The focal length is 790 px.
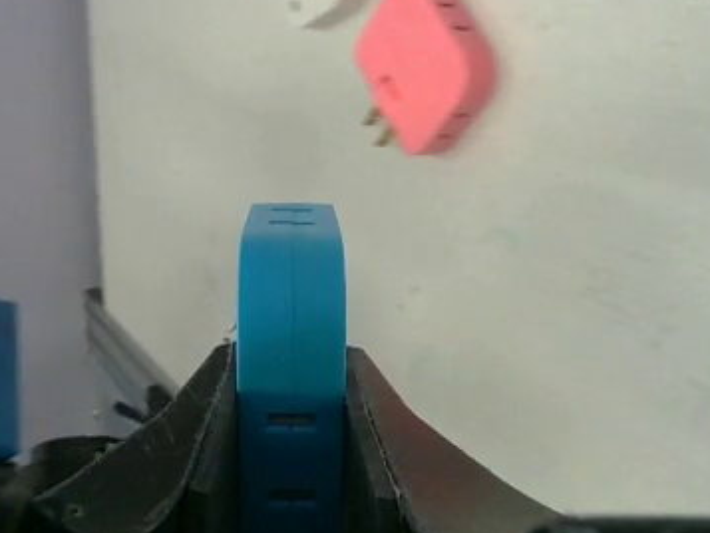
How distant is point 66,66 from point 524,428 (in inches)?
23.62

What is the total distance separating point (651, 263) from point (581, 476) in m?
0.090

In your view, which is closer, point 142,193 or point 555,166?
point 555,166

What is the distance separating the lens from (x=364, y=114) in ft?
1.245

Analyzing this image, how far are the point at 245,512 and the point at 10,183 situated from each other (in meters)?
0.712

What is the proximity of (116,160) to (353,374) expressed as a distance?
0.624 meters

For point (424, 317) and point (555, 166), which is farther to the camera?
point (424, 317)

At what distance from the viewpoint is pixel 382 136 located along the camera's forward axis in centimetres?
36.7

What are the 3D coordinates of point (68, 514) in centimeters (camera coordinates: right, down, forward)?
(-2.6, 2.3, 6.9)

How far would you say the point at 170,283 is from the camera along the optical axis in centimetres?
63.2

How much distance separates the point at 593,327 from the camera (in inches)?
11.28

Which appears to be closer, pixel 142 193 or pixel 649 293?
pixel 649 293

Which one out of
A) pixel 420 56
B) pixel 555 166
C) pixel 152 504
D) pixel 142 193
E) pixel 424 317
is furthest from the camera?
pixel 142 193

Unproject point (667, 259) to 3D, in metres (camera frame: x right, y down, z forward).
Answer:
(0.100, -0.002, 0.258)

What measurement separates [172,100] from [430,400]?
1.061ft

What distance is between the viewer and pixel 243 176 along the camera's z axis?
496 mm

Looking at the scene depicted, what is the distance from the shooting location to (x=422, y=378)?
0.373 metres

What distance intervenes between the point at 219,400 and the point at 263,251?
0.074 ft

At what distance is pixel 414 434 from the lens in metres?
0.099

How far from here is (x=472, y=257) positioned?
333 millimetres

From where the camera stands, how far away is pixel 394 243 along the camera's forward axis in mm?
376

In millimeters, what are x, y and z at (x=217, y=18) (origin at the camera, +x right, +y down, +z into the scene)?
(-88, -158, 493)

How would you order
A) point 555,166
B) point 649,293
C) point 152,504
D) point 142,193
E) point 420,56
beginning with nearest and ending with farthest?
point 152,504 → point 649,293 → point 555,166 → point 420,56 → point 142,193
